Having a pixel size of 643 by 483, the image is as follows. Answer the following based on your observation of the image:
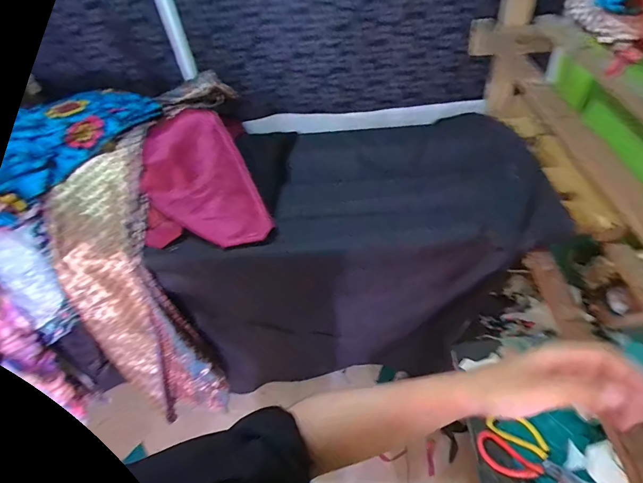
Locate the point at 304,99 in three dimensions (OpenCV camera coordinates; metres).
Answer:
(-0.056, -0.470, 1.276)

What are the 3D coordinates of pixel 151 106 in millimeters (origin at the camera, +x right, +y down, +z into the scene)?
(-446, -354, 1007)

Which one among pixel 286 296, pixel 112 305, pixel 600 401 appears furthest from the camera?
pixel 286 296

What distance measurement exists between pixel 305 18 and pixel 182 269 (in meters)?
0.809

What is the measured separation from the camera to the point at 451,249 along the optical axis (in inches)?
31.76

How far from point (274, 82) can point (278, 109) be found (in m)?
0.087

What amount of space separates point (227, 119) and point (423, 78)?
0.637 m

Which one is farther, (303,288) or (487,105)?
(487,105)

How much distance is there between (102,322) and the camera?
35.79 inches

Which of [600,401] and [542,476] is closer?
[600,401]

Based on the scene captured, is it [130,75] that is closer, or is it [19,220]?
[19,220]

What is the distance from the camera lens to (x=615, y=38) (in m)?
0.439

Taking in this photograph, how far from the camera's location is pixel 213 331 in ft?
3.449

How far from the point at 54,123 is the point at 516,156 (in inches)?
42.80

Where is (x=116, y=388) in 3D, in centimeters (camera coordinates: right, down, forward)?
(-65.1, 46.7, 122.2)

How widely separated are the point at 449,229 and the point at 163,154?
675 millimetres

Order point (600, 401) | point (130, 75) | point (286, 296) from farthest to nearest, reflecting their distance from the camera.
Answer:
point (130, 75)
point (286, 296)
point (600, 401)

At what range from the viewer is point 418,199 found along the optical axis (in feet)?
2.871

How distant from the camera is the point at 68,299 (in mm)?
859

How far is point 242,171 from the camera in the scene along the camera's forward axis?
3.043 ft

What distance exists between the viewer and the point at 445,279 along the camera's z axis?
850 mm

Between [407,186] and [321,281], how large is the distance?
328mm

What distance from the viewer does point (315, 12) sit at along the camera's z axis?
3.691ft
